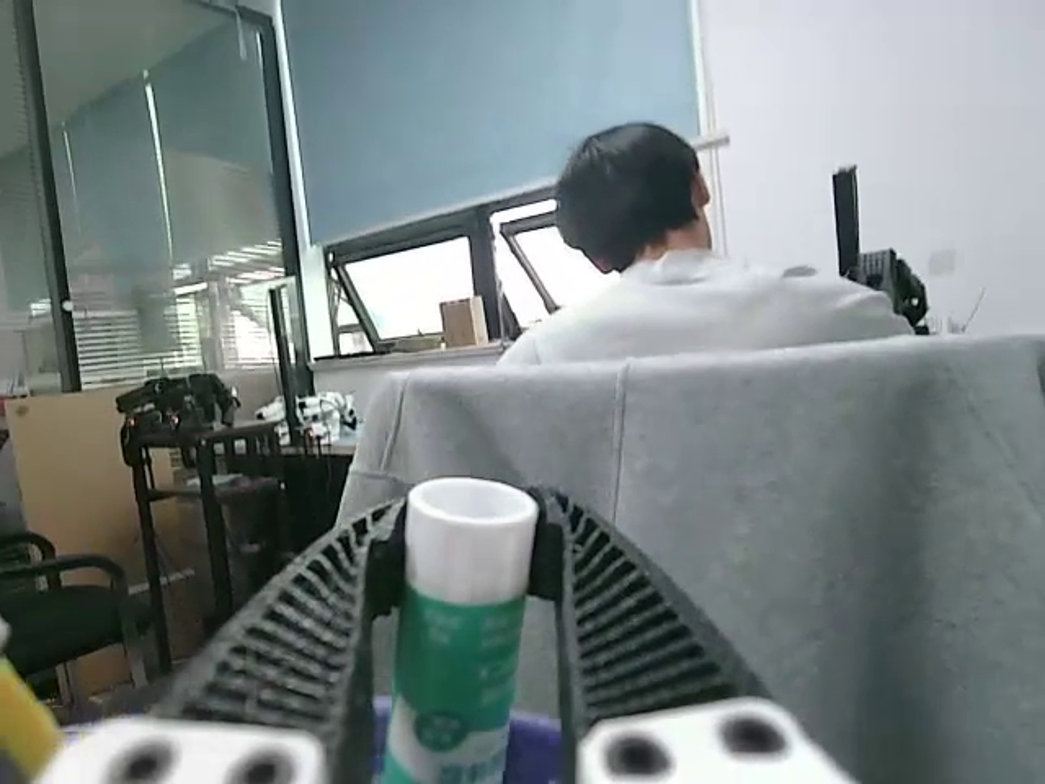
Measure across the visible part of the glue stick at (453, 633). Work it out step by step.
Physical size: about 2.0 cm
Edges: (397, 628), (519, 639)
Size in pixels = sqrt((519 - 397)^2 + (639 - 628)^2) = 122 px
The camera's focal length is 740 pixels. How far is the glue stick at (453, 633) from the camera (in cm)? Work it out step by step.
Depth = focal length * physical size / size in pixels = 740 * 2.0 / 122 = 12.1 cm
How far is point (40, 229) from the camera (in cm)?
270.8
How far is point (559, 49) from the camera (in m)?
2.485
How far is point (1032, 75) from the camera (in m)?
1.663
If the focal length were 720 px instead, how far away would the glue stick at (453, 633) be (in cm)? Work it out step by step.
Depth = focal length * physical size / size in pixels = 720 * 2.0 / 122 = 11.8 cm
